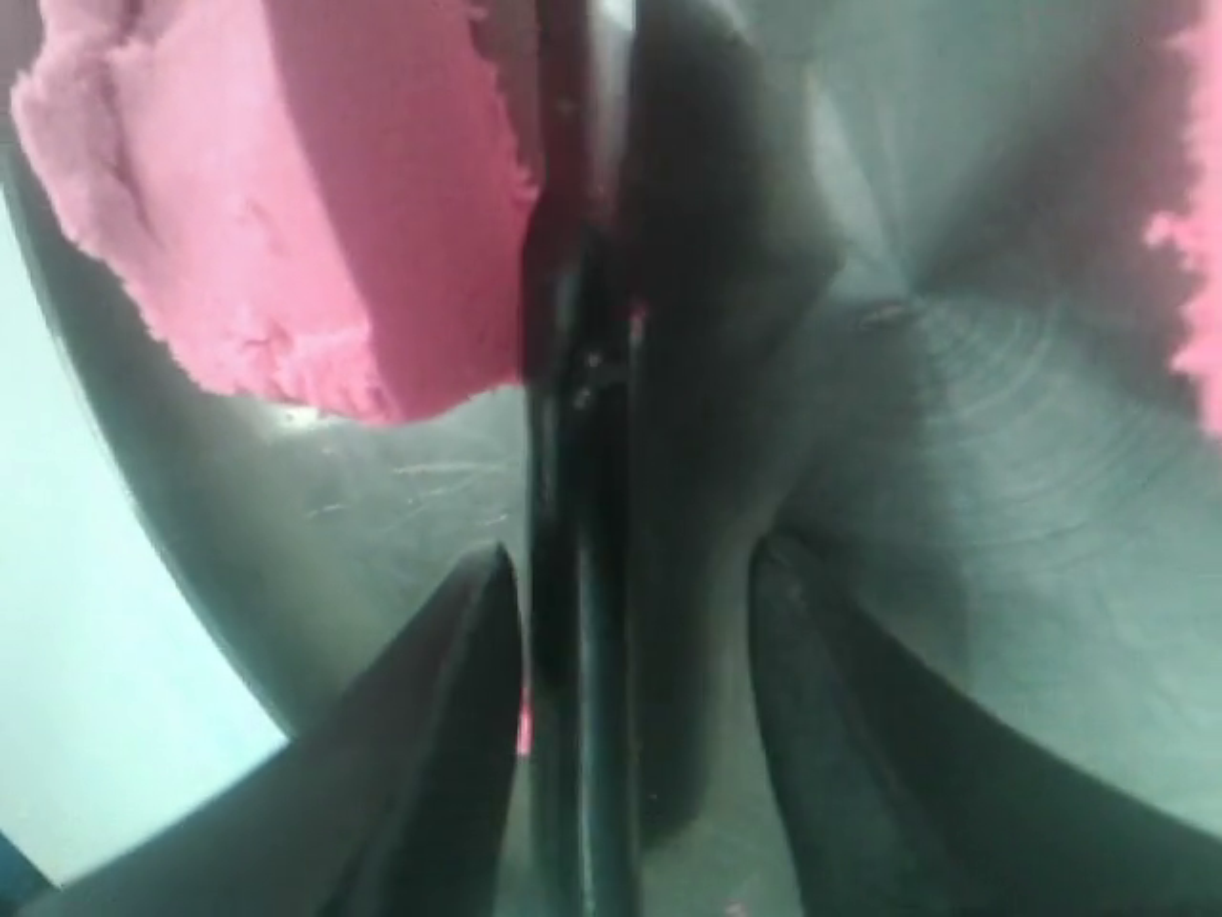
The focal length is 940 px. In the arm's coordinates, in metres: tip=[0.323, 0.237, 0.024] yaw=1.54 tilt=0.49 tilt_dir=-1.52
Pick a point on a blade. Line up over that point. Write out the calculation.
Blade: at (575, 575)
Spot straight below the gripper: (620, 678)
Gap right in the picture ≈ -0.005 m
Gap up in the picture ≈ 0.017 m
Picture right, in the arm's axes = (cos(yaw), sin(yaw)) = (cos(1.54), sin(1.54)) = (0.031, 1.000)
Picture up, in the arm's axes = (-sin(yaw), cos(yaw)) = (-1.000, 0.031)
Move = gap right × picture right + gap up × picture up = -0.005 × (0.031, 1.000) + 0.017 × (-1.000, 0.031) = (-0.017, -0.004) m
Target = tip + move = (0.323, 0.237) + (-0.017, -0.004) = (0.306, 0.233) m
Length of the move = √((-0.017)² + (-0.004)²) = 0.017 m
Lined up before moving (within 0.02 m)? 0.017 < 0.02, so yes
